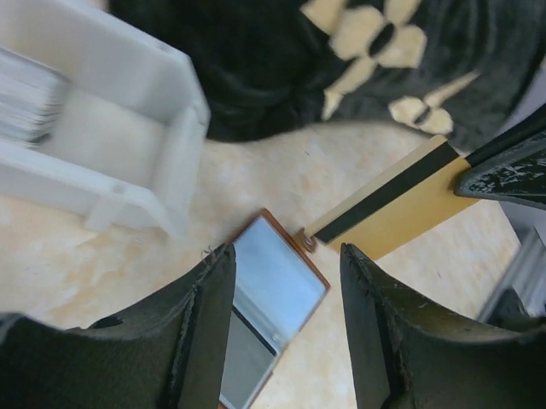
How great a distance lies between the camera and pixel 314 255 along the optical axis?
37.5 cm

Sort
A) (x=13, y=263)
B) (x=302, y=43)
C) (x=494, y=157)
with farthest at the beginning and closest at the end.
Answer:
(x=302, y=43) → (x=13, y=263) → (x=494, y=157)

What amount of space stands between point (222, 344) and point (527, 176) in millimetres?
153

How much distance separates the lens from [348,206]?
19.3cm

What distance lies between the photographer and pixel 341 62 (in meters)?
0.33

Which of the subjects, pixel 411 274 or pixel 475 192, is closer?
pixel 475 192

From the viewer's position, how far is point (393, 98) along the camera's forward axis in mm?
449

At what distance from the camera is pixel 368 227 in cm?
19.5

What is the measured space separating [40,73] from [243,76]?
0.493 feet

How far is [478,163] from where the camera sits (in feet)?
0.54

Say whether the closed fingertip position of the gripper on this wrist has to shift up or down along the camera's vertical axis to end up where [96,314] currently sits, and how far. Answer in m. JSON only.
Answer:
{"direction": "down", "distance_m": 0.055}

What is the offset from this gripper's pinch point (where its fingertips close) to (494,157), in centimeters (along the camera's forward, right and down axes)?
(1.1, 9.4, -4.1)

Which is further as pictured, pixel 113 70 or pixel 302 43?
pixel 302 43

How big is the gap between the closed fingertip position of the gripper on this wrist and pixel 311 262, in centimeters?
21.0

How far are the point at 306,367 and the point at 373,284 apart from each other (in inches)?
10.38

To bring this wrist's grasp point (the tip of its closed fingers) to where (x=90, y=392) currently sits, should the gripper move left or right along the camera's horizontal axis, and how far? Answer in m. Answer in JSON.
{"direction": "left", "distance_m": 0.029}

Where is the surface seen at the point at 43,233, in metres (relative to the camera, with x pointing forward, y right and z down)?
(0.251, -0.153, 0.019)

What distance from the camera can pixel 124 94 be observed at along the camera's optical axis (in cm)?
29.3

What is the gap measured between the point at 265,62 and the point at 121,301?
0.711ft

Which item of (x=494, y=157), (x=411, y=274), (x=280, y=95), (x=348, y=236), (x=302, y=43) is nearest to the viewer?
(x=494, y=157)

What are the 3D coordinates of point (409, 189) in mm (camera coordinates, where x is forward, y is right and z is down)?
(176, 67, -7)

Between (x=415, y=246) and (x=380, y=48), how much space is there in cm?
25.8

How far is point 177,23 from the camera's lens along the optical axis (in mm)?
297

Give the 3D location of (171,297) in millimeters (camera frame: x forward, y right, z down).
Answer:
(90, -24, 23)

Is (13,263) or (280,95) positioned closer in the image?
(13,263)

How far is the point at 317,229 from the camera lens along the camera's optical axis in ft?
0.67

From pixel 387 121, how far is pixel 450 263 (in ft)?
0.74
